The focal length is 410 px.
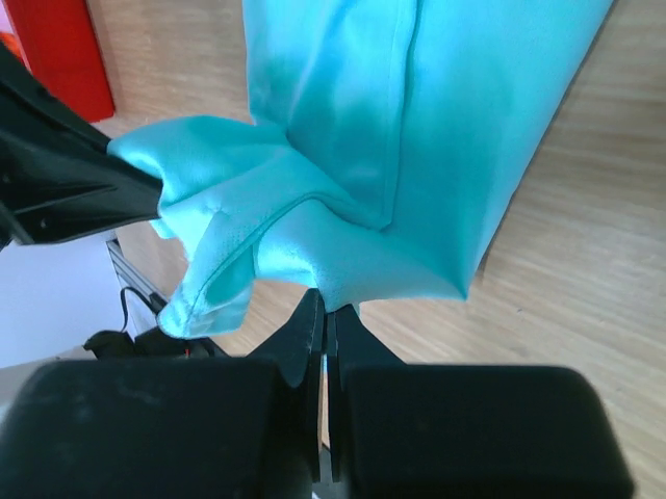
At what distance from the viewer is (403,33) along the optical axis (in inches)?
7.15

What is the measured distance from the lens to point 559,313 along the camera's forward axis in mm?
188

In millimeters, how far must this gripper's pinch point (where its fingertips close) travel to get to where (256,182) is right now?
61

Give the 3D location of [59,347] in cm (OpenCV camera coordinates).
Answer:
(-56.5, 20.3, 82.9)

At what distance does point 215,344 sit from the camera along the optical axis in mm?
576

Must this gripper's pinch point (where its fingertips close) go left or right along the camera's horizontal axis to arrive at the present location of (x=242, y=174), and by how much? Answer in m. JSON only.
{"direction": "left", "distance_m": 0.038}

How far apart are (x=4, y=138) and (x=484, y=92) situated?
20.6 cm

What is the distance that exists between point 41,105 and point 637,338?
283mm

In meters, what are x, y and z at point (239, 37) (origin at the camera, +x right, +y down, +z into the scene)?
(-0.065, -0.146, 0.279)

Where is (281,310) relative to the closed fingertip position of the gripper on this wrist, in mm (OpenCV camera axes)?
(-47, 40, 237)

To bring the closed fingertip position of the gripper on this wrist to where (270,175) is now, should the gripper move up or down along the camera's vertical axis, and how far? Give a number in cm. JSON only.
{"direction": "up", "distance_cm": 5.1}

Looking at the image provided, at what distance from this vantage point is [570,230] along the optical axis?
0.170 m

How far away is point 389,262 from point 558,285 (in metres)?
0.082

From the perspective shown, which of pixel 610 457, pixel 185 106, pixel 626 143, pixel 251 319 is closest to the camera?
pixel 610 457

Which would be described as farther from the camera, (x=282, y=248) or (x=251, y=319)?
(x=251, y=319)

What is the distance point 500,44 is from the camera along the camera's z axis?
0.514ft

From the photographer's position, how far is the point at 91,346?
549 mm

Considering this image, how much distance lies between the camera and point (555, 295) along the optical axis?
186 millimetres

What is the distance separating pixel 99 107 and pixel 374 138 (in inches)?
16.55

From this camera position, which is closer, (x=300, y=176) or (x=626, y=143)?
(x=626, y=143)

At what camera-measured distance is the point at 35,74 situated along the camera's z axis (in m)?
0.424

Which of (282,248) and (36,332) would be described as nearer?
(282,248)

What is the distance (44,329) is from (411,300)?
832mm

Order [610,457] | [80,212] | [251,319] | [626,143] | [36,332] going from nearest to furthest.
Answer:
1. [610,457]
2. [626,143]
3. [80,212]
4. [251,319]
5. [36,332]

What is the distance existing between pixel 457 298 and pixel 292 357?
144 mm

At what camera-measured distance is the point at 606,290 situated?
16.9 cm

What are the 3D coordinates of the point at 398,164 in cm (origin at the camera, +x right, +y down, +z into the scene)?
(3.3, -4.5, 21.5)
